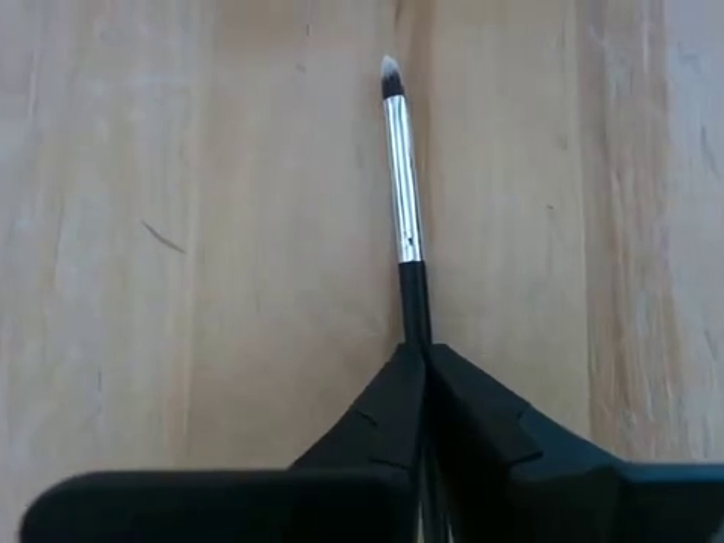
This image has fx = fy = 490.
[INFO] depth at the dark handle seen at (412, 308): 102 mm
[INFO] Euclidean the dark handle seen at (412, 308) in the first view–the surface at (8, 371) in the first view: 89 mm
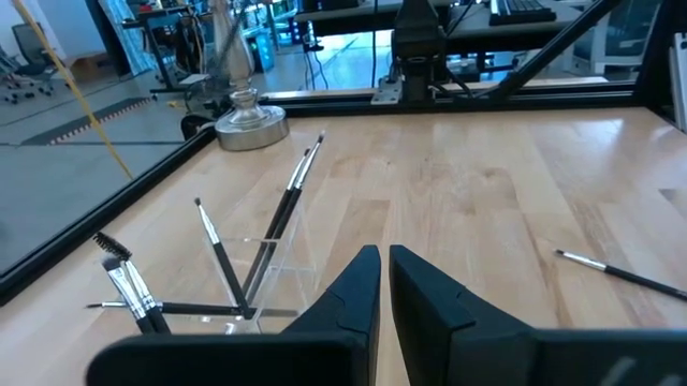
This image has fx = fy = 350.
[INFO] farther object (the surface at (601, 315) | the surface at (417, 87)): The surface at (417, 87)
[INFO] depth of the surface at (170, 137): 3270 mm
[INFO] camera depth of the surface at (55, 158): 3190 mm
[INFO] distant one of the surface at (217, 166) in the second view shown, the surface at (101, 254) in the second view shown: The surface at (217, 166) in the second view shown
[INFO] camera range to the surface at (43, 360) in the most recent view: 288 mm
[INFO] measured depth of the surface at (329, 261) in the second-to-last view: 107 mm
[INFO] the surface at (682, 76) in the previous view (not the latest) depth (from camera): 107 mm
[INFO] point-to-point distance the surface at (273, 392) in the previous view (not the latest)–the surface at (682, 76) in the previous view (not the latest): 114 mm
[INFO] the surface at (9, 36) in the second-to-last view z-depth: 111 mm
